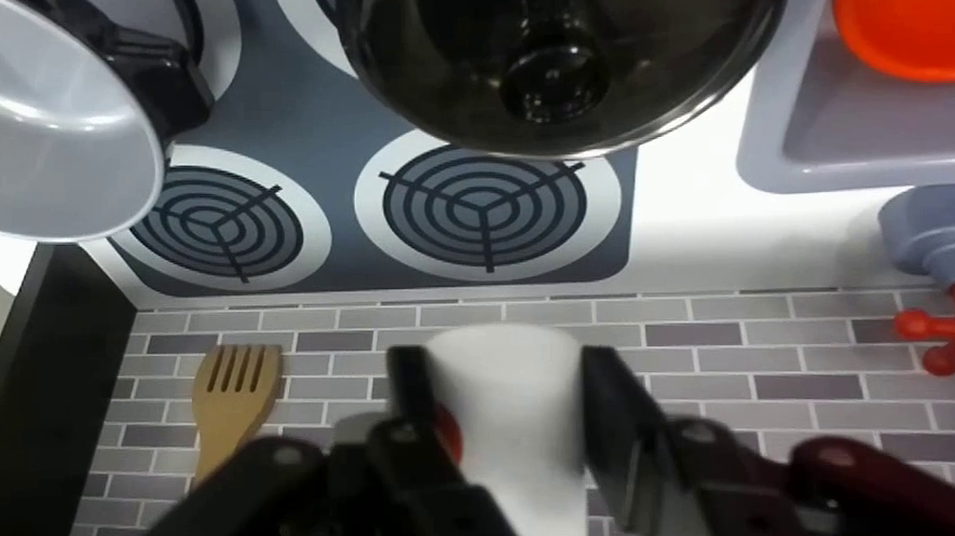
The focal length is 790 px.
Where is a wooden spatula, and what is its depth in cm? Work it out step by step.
Pixel: (237, 374)
Edges: (193, 414), (268, 414)
Apparent span = 268 − 193 = 75 px
True span ≈ 4.1 cm
Distance from the camera = focal length × true span ÷ apparent span = 790 × 4.1 ÷ 75 = 43.2 cm
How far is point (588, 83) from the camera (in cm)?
22.0
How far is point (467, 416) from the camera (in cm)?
16.2
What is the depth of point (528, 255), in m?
0.381
